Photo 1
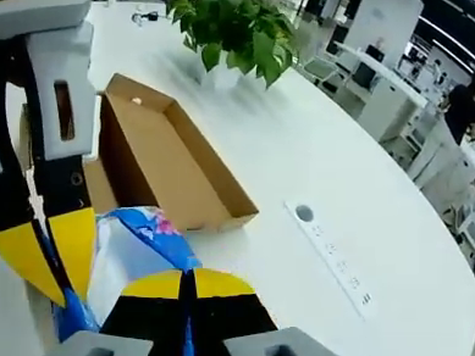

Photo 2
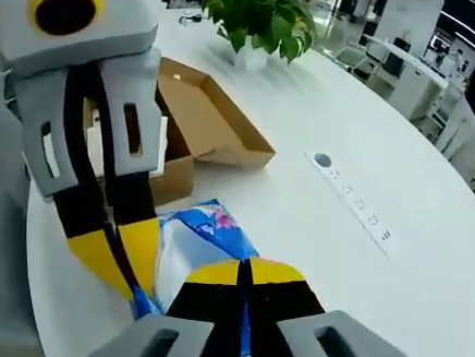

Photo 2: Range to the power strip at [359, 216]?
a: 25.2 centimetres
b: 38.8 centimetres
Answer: b
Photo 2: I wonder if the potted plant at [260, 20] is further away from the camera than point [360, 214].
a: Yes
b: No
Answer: a
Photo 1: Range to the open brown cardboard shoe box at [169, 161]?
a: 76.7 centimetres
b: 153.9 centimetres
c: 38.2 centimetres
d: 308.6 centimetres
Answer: c
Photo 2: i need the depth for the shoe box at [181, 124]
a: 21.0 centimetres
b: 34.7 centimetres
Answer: b
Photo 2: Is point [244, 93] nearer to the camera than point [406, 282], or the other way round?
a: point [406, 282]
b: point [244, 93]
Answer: a
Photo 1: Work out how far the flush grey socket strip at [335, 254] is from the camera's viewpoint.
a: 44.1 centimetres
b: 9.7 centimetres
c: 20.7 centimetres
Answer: a
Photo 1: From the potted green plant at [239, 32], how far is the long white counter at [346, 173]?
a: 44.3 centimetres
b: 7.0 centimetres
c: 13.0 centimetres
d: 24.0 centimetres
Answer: a
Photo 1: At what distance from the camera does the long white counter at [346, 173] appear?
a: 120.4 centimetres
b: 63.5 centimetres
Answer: b
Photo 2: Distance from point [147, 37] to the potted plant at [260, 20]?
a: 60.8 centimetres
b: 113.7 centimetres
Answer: a
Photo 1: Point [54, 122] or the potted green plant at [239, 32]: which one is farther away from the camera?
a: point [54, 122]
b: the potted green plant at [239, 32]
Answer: b
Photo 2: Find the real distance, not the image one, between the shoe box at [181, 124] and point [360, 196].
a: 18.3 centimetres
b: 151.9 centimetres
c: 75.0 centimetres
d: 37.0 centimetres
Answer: d
